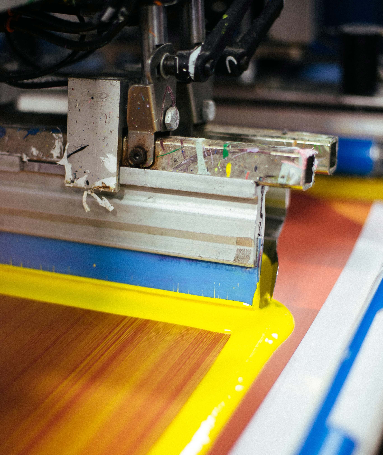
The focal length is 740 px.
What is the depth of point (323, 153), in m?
0.539
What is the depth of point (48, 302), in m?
0.560
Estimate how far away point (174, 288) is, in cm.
55.6
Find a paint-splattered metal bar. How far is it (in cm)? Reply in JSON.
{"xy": [237, 160], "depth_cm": 51.4}
